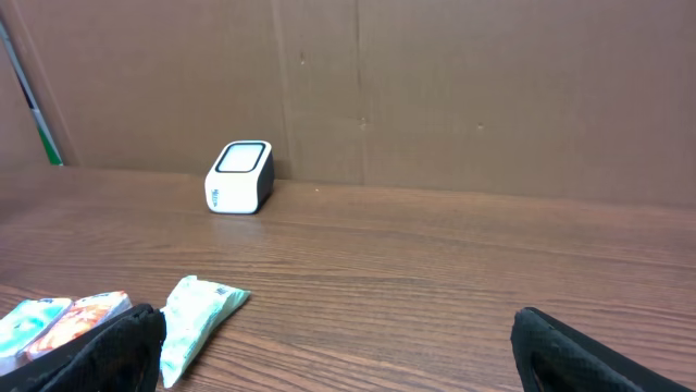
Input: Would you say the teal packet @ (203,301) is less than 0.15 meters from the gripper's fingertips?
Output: No
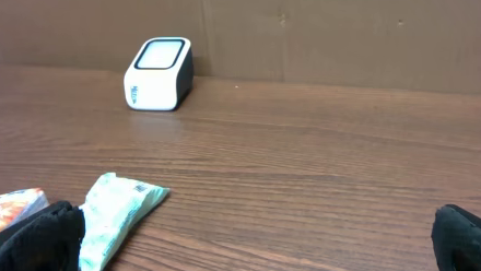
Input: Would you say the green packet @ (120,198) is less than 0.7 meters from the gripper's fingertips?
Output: Yes
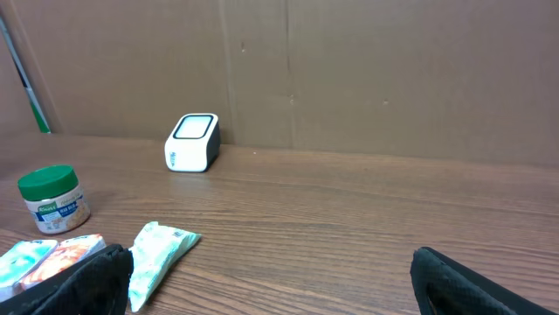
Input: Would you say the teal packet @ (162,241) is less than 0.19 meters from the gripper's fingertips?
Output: No
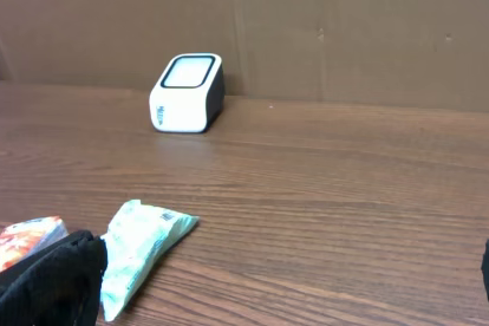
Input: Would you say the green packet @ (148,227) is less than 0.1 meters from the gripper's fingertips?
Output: No
